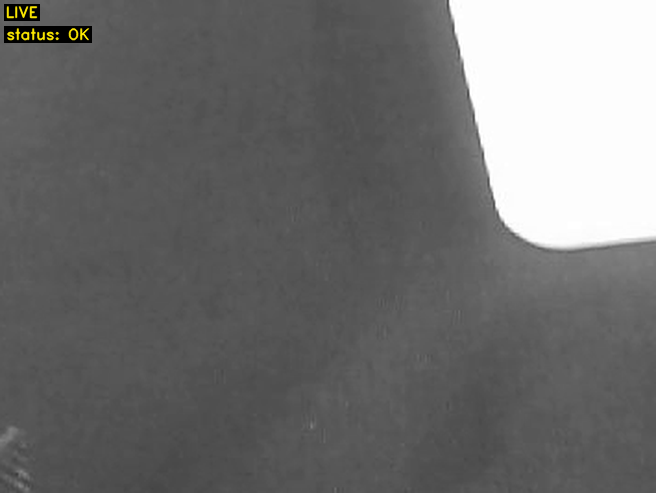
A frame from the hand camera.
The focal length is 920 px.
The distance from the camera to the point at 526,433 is 372 mm.
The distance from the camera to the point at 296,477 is 370 mm.
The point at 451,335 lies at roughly 403 mm from the camera.
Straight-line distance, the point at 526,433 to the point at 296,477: 94 mm.
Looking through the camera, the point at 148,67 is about 521 mm away.
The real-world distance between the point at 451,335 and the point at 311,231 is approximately 88 mm.
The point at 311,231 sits 444 mm from the camera.
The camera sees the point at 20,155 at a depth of 488 mm.
